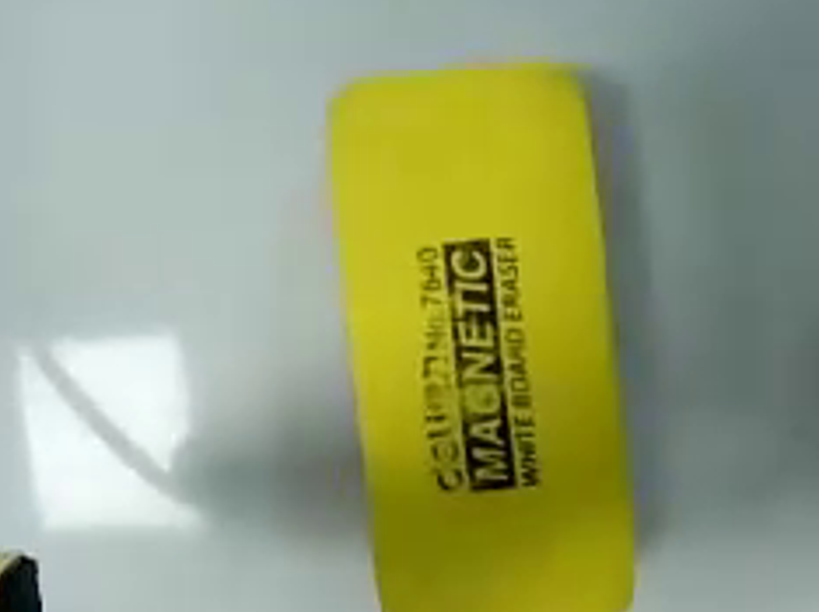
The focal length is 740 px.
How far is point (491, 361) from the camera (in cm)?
13.2
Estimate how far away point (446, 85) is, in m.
0.136
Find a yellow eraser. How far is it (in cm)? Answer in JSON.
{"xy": [463, 187], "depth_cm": 13.4}
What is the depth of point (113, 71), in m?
0.159
